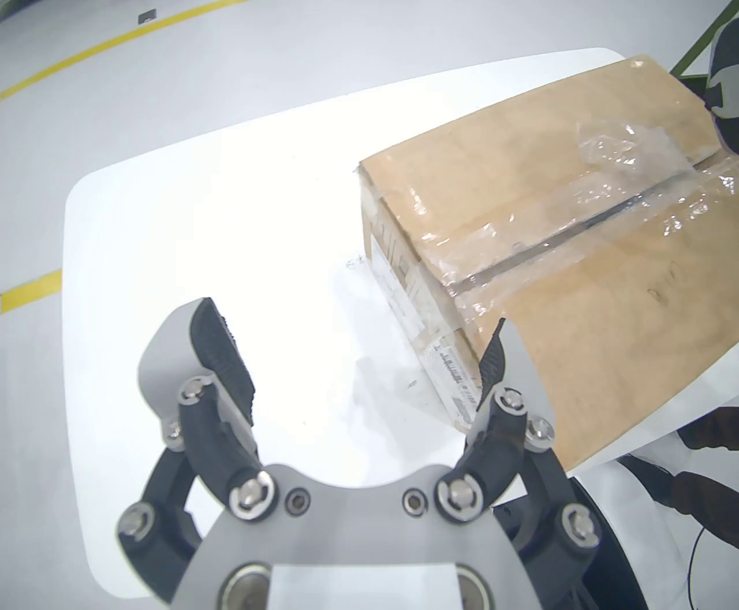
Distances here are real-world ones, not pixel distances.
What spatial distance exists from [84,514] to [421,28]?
80.11 inches

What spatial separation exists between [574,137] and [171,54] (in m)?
1.94

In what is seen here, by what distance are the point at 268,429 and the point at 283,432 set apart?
1.7 cm

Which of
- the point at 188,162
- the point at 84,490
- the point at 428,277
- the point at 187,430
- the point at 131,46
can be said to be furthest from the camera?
the point at 131,46

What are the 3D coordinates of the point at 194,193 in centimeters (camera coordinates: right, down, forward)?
(-23.9, -16.6, 39.2)

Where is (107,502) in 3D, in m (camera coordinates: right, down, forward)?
(-0.298, 0.232, 0.297)

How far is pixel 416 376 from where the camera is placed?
12.76 inches

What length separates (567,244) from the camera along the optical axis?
0.18 meters

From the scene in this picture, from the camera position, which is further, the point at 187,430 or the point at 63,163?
the point at 63,163

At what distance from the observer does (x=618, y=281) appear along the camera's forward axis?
0.17 metres

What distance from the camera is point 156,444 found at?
0.31m

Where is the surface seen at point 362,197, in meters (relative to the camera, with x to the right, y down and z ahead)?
(0.003, -0.090, 0.227)

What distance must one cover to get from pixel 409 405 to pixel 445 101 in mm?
449

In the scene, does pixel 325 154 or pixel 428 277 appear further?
pixel 325 154

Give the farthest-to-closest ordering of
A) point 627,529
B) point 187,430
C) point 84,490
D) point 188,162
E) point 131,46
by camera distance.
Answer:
point 131,46 > point 627,529 > point 188,162 > point 84,490 > point 187,430

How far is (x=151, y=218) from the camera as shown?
0.38 meters

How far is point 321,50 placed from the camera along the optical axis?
4.136 ft

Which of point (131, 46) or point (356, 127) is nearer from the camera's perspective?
point (356, 127)

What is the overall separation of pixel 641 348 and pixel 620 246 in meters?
0.07

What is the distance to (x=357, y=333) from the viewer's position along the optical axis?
1.111 ft

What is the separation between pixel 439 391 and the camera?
0.29 m

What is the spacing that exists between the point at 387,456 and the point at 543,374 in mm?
208

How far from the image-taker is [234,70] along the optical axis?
124.3cm
